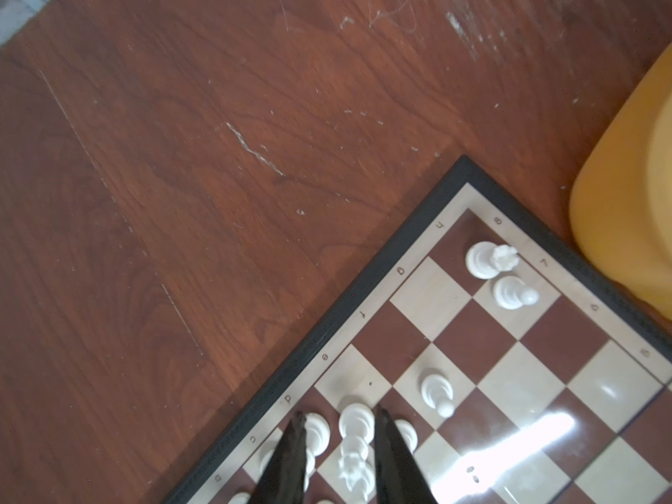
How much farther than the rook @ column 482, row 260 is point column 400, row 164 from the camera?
About 34 mm.
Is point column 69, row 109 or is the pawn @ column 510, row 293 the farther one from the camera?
Point column 69, row 109.
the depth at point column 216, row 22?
About 206 mm.
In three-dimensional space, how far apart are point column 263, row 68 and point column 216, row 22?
About 49 mm.
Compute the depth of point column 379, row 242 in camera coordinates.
About 179 mm.
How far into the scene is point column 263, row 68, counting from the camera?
About 199 mm.
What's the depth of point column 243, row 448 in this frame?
About 166 mm.
